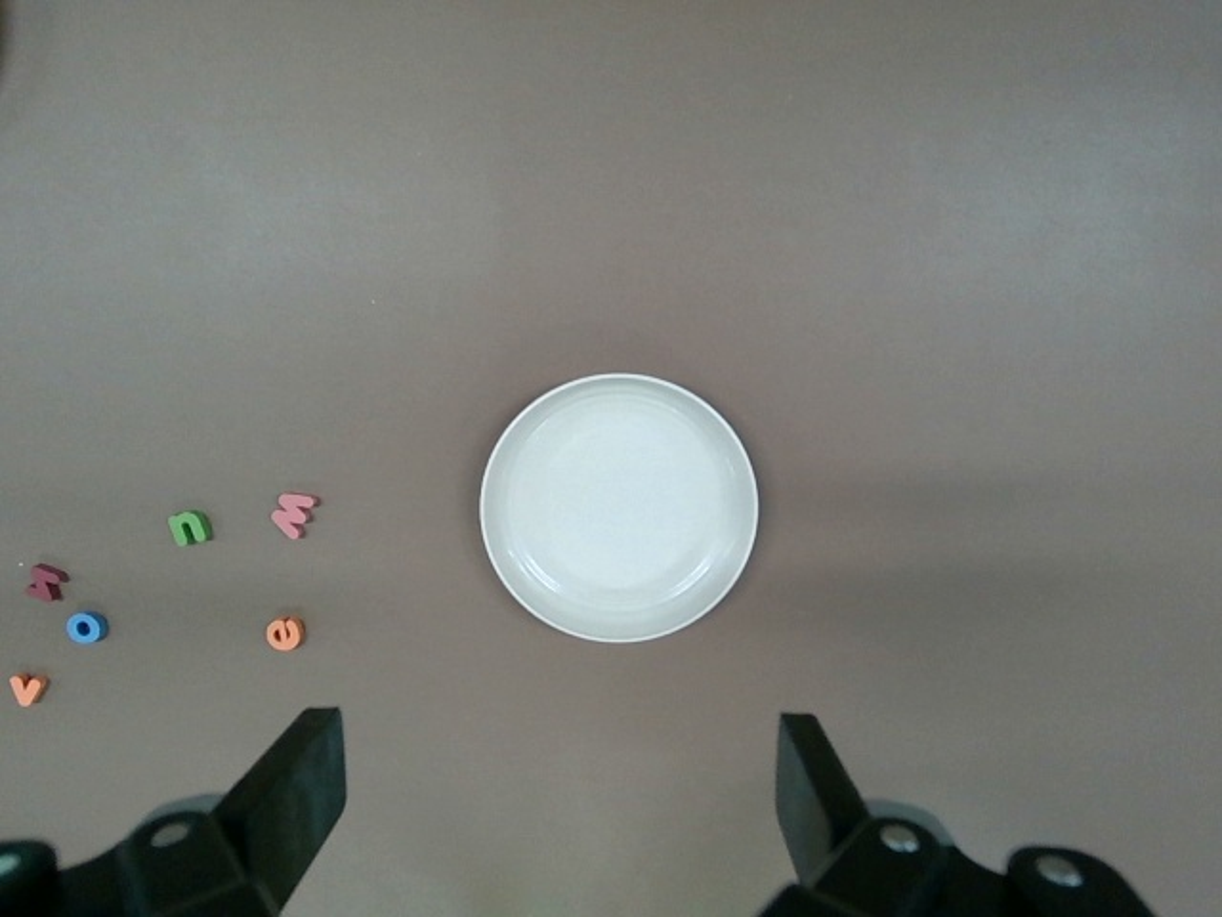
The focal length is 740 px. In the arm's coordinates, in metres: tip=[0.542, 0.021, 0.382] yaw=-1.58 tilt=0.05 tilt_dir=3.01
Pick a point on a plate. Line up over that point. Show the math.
Plate: at (617, 497)
Where the gripper would land: (598, 457)
Offset right in the picture ≈ 0.013 m
Offset up in the picture ≈ -0.031 m
Picture right, in the arm's axes = (cos(yaw), sin(yaw)) = (cos(-1.58), sin(-1.58)) = (-0.009, -1.000)
Picture up, in the arm's axes = (-sin(yaw), cos(yaw)) = (1.000, -0.009)
Move = offset right · picture right + offset up · picture up = 0.013 · (-0.009, -1.000) + (-0.031) · (1.000, -0.009) = (-0.031, -0.013) m
Goal = tip + move = (0.542, 0.021) + (-0.031, -0.013) = (0.511, 0.008) m
Distance to move = √((-0.031)² + (-0.013)²) = 0.034 m
Lined up already (within 0.02 m)? 0.034 ≥ 0.02, so no
